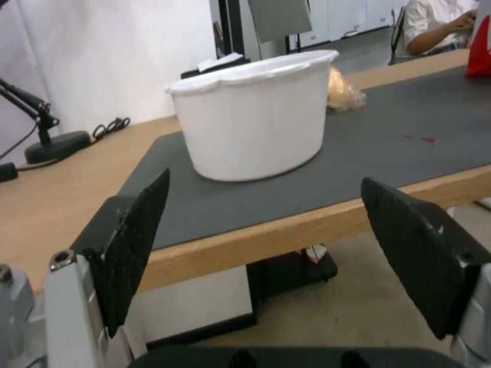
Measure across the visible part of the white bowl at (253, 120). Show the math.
True size: about 17.8 cm
Edge pixels: (185, 137), (326, 104)
Apparent size = sqrt((326 - 185)^2 + (137 - 104)^2) = 145 px
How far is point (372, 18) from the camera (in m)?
2.81
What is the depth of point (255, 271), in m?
1.21
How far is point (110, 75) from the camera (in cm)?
77.3
